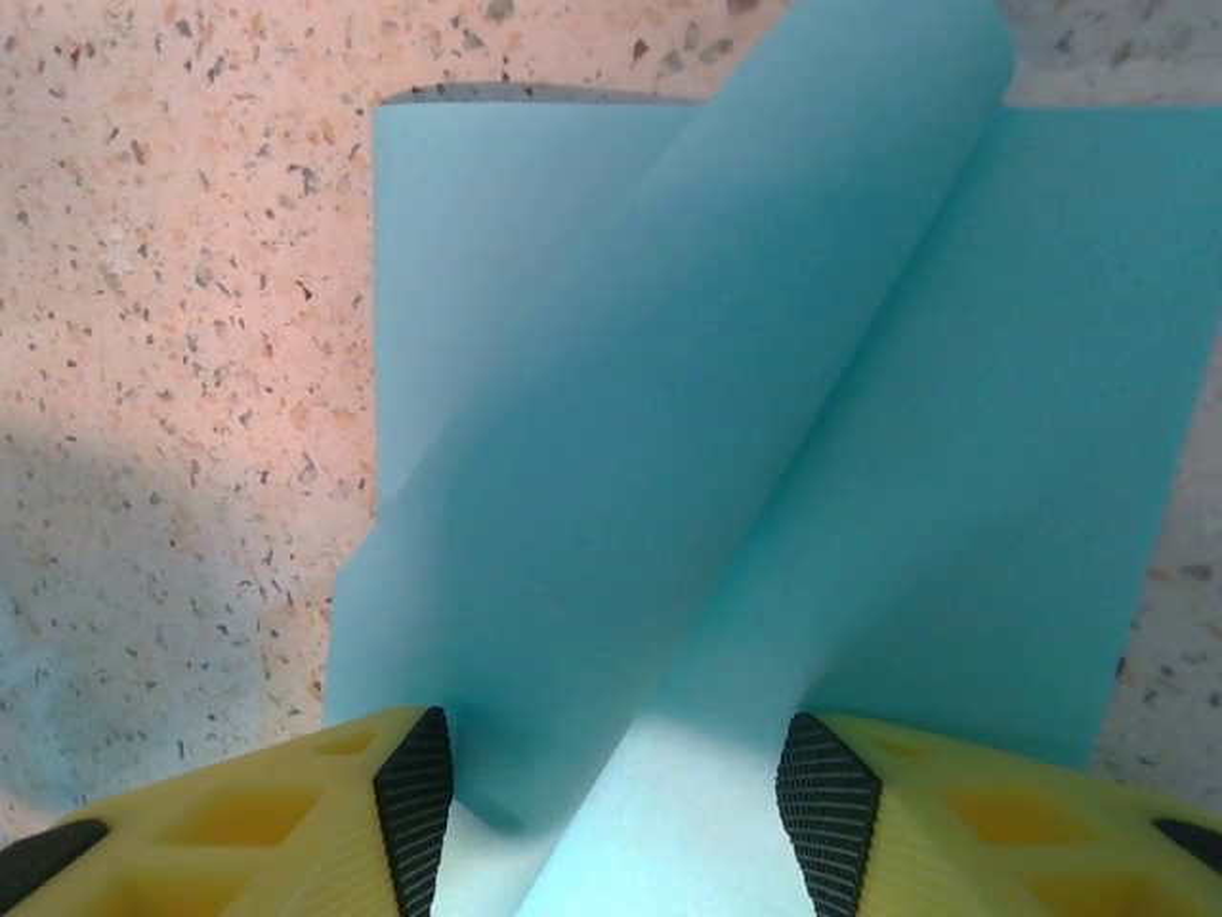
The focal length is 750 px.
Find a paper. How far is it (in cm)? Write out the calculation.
Position in the image: (604, 392)
Endpoints: (378, 428), (1162, 498)
Apparent size = √((1162 − 378)² + (498 − 428)²) = 787 px
Real size ≈ 9.4 cm
Distance from the camera = focal length × real size ÷ apparent size = 750 × 9.4 ÷ 787 = 9.0 cm
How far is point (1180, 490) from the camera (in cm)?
6.9
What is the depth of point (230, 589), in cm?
13.2
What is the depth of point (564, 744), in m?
0.10
